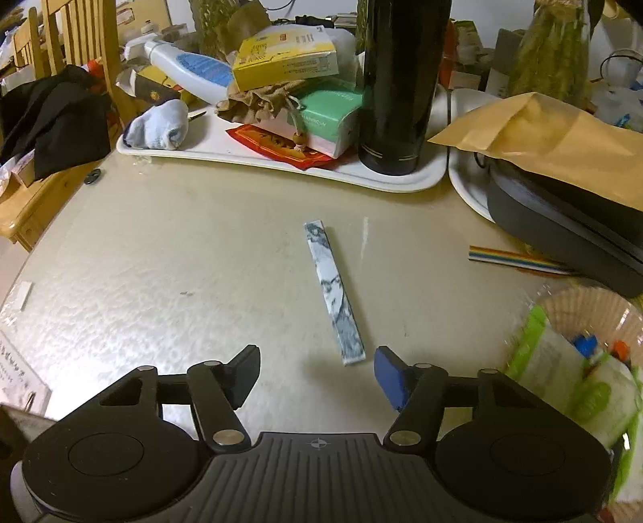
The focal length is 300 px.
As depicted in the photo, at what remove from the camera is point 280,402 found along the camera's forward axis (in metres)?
0.18

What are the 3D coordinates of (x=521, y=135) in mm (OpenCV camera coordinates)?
(147, -104, 163)

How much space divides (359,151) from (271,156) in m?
0.09

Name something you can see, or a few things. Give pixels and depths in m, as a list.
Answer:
- marbled strip (336, 294): 0.205 m

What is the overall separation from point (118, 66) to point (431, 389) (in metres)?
0.77

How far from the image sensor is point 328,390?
0.18m

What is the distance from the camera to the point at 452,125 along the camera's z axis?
0.699 feet

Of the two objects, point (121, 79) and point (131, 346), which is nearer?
point (131, 346)

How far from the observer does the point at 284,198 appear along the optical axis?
0.27m

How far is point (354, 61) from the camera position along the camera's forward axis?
0.24 m

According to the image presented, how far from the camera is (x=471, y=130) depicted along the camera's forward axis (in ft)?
0.62

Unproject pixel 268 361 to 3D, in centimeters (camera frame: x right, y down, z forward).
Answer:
(-3.3, 5.5, 19.3)

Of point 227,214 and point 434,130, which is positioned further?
point 434,130

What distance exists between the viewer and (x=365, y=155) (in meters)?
0.27

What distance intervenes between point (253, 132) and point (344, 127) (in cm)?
11.9

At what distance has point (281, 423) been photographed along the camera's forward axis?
17.3cm

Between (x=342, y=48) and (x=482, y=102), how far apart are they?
0.817ft
